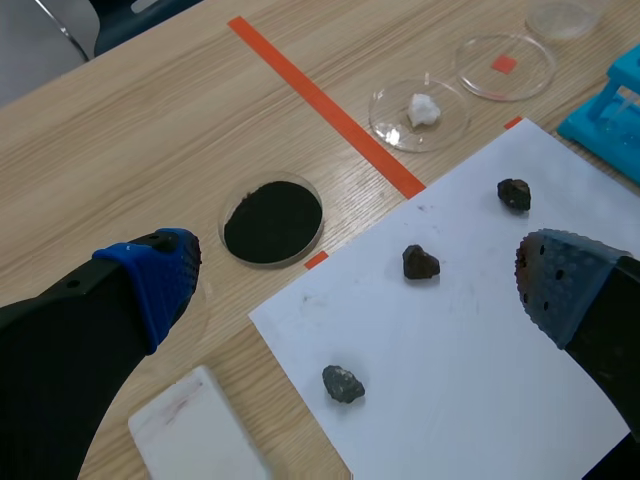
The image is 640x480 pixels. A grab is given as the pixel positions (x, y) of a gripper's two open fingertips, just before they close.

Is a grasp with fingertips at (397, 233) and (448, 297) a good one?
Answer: Yes

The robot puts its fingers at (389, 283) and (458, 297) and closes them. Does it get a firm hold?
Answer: No

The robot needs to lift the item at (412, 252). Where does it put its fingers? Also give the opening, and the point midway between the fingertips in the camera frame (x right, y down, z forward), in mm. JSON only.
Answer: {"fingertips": [[387, 258], [453, 275]], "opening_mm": 50, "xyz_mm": [73, 15, 297]}

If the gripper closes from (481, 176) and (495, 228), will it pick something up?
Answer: No

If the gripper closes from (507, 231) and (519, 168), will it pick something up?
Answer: Yes

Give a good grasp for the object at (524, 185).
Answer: [[482, 186], [543, 213]]

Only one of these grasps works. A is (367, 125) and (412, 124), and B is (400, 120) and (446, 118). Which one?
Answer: B

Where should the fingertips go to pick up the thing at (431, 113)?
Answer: [[396, 111], [451, 116]]

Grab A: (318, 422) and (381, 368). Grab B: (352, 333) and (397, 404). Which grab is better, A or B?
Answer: A

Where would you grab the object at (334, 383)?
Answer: [[314, 399], [370, 368]]

